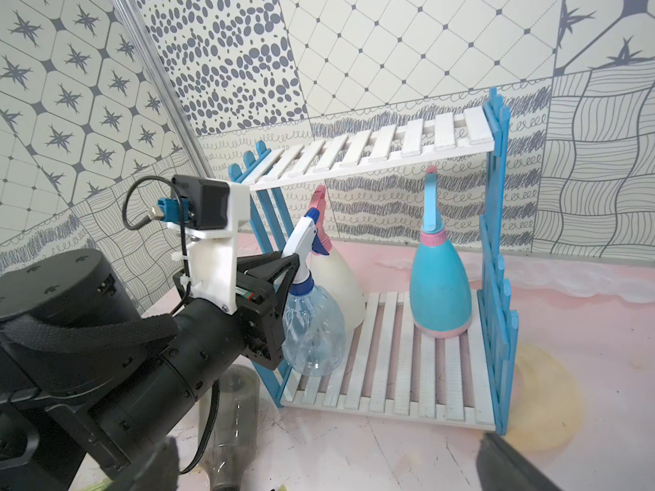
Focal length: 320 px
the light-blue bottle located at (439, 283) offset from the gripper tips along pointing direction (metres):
0.30
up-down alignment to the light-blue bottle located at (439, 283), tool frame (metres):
down by 0.10
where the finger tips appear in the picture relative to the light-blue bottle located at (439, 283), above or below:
below
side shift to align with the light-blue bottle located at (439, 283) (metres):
right by 0.15
